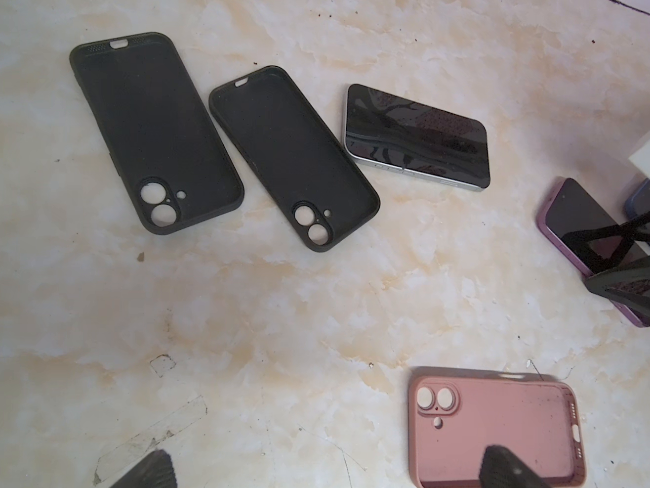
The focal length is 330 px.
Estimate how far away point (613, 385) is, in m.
0.298
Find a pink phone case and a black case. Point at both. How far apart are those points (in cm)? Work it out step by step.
Pink phone case: pixel (519, 415), depth ~ 26.6 cm
Black case: pixel (160, 134), depth ~ 24.5 cm
Gap in the image plane ~ 34.3 cm
Depth gap = 26.6 - 24.5 = 2.1 cm
Straight-line distance = sqrt(gap in the image plane**2 + depth gap**2) = sqrt(34.3**2 + 2.1**2) = 34.4 cm
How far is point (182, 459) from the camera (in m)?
0.203
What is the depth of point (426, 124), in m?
0.307
